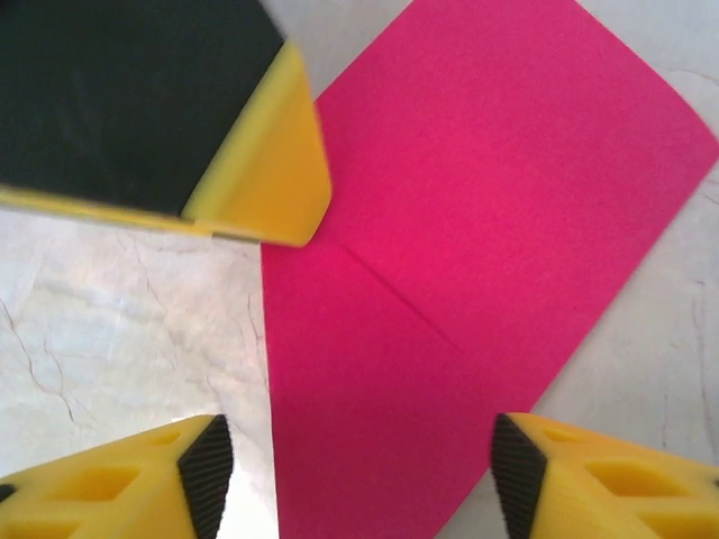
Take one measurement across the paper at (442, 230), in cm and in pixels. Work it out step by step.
True size ≈ 17.3 cm
Edges: (274, 456), (597, 23)
Size in the image = √((597 - 274)² + (456 - 23)²) = 540 px
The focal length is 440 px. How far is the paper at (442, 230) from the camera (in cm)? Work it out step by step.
Distance = focal length × true size / size in the image = 440 × 17.3 / 540 = 14.1 cm
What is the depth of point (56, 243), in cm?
18.4
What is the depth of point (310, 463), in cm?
12.7
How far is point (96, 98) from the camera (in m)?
0.060
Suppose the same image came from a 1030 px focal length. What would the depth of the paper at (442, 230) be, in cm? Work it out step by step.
Distance = focal length × true size / size in the image = 1030 × 17.3 / 540 = 33.0 cm
